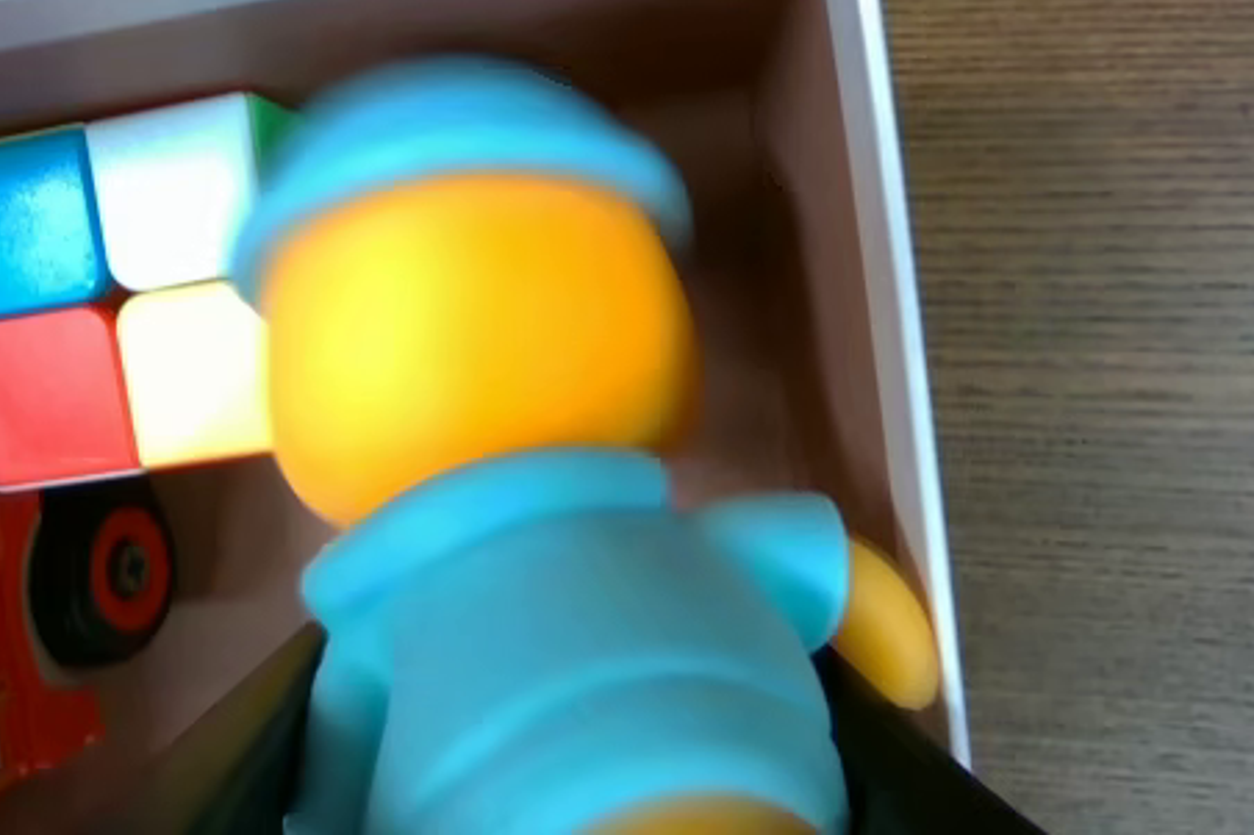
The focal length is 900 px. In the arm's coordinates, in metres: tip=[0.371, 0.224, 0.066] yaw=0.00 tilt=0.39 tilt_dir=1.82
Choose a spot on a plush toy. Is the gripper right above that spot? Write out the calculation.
Plush toy: at (567, 681)
Spot straight below the gripper: (604, 500)
Error right in the image: about 0.004 m
Error up in the image: about 0.011 m, ignoring height (the point only appears below the landing spot because of the viewpoint)
Image right, in the arm's axes = (cos(yaw), sin(yaw)) = (cos(0.00), sin(0.00)) = (1.000, 0.000)
Image up, in the arm's axes = (-sin(yaw), cos(yaw)) = (0.000, 1.000)
Move = error right * image right + error up * image up = 0.004 * (1.000, 0.000) + 0.011 * (0.000, 1.000) = (0.004, 0.011) m
Goal = tip + move = (0.371, 0.224) + (0.004, 0.011) = (0.375, 0.235) m
Distance to move = sqrt(0.004^2 + 0.011^2) = 0.012 m
Lined up (within 0.02 m)? 0.012 < 0.02, so yes
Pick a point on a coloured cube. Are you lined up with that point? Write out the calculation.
Coloured cube: at (173, 153)
Spot straight below the gripper: (604, 500)
Error right in the image: about -0.056 m
Error up in the image: about 0.057 m
Image right, in the arm's axes = (cos(yaw), sin(yaw)) = (cos(0.00), sin(0.00)) = (1.000, 0.000)
Image up, in the arm's axes = (-sin(yaw), cos(yaw)) = (0.000, 1.000)
Move = error right * image right + error up * image up = -0.056 * (1.000, 0.000) + 0.057 * (0.000, 1.000) = (-0.056, 0.057) m
Goal = tip + move = (0.371, 0.224) + (-0.056, 0.057) = (0.315, 0.281) m
Distance to move = sqrt((-0.056)^2 + 0.057^2) = 0.080 m
Lined up (within 0.02 m)? 0.080 >= 0.02, so no
